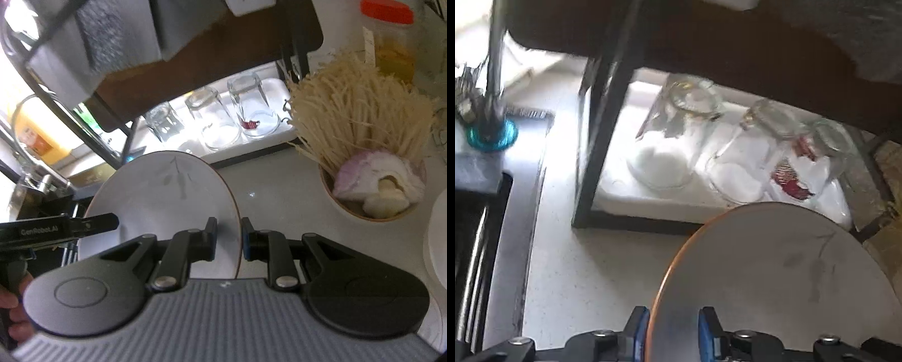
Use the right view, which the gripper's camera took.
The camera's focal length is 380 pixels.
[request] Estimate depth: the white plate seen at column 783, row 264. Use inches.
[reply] 8 in
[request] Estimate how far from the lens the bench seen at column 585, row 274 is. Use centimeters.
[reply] 26 cm
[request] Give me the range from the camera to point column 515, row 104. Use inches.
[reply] 13 in
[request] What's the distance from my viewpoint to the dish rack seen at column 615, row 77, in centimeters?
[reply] 18 cm
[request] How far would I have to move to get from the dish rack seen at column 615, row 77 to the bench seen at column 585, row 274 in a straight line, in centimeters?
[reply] 14 cm
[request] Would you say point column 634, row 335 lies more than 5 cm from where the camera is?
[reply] yes
